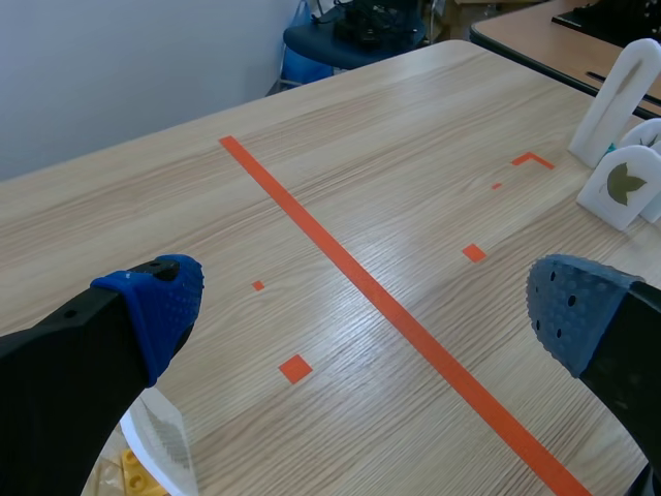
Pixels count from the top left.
From where this photo was taken, how far away is the point at column 213, row 230? Answer in centimetres.
about 42.1 centimeters
From where this photo was taken, how far away is the point at column 309, row 473? Answer in centimetres.
about 27.6 centimeters
From where this photo was taken, how far away is the point at column 57, row 33? Answer in centimetres.
about 101.6 centimeters
From where this photo was taken, how far away is the point at column 467, row 275? Answer in centimetres.
about 39.5 centimeters
